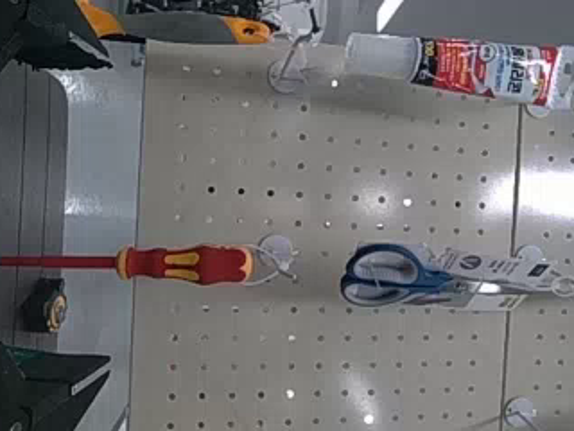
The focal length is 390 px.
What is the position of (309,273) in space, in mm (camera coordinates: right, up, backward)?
(23, -59, -395)

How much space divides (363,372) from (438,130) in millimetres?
269

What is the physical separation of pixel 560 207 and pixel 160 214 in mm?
435

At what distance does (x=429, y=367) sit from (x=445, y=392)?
0.04 meters

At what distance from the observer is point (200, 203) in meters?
0.38

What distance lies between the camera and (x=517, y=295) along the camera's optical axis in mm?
340

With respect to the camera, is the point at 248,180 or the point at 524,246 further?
the point at 524,246

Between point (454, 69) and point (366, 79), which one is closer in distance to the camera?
point (454, 69)

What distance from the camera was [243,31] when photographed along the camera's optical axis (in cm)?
29.4

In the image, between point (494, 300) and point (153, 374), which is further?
point (153, 374)

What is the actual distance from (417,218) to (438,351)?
0.15 meters

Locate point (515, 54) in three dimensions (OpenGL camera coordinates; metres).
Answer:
(0.192, 0.135, -0.320)

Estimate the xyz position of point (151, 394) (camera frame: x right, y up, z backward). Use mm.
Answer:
(-131, -173, -377)

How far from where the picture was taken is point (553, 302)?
1.411 feet

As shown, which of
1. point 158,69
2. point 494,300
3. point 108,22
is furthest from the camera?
point 158,69

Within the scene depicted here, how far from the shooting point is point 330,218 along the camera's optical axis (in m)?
0.40

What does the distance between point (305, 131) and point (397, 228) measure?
5.46 inches

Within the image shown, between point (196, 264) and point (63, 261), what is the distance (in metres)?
0.10

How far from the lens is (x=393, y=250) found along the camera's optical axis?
0.30m

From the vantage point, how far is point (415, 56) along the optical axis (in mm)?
312

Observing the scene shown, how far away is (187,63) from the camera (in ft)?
1.24

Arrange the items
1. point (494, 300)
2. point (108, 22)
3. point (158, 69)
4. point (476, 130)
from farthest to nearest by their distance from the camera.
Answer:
point (476, 130)
point (158, 69)
point (494, 300)
point (108, 22)

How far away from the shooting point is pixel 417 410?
1.348ft
